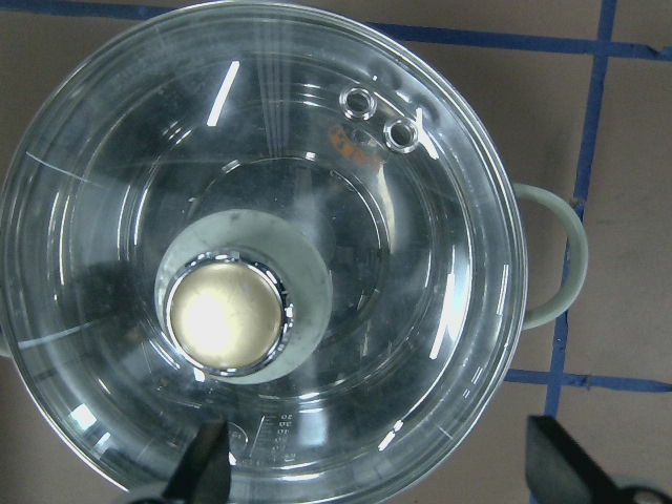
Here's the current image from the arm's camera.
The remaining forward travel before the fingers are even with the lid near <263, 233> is 0.04 metres.
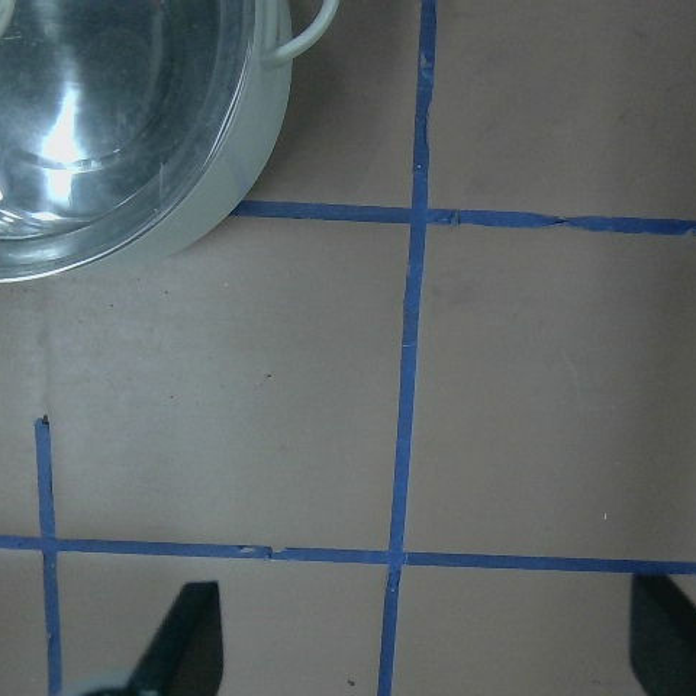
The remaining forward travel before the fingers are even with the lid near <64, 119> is 0.24 metres.
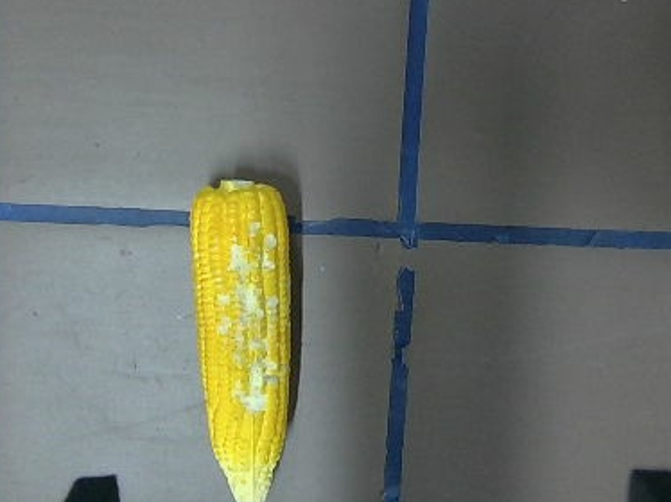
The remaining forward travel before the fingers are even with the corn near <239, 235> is 0.26 metres.
